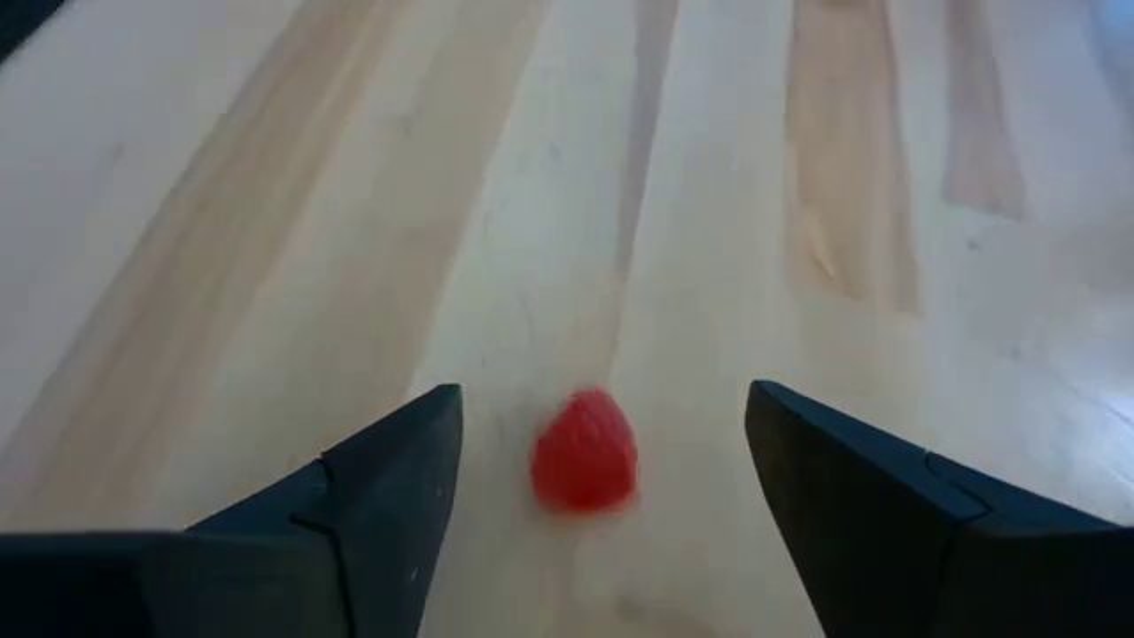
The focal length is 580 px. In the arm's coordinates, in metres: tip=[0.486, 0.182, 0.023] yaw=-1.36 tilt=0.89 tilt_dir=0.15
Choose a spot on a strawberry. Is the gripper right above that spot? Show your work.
Strawberry: pixel (585, 451)
Spot straight below the gripper: (605, 445)
Offset right in the picture ≈ -0.004 m
Offset up in the picture ≈ -0.001 m
Picture right, in the arm's axes = (cos(yaw), sin(yaw)) = (cos(-1.36), sin(-1.36)) = (0.209, -0.978)
Picture up, in the arm's axes = (-sin(yaw), cos(yaw)) = (0.978, 0.209)
Move = offset right × picture right + offset up × picture up = -0.004 × (0.209, -0.978) + (-0.001) × (0.978, 0.209) = (-0.002, 0.004) m
Goal = tip + move = (0.486, 0.182) + (-0.002, 0.004) = (0.484, 0.186) m
Length of the move = √((-0.002)² + 0.004²) = 0.004 m
Lined up (within 0.02 m)? 0.004 < 0.02, so yes
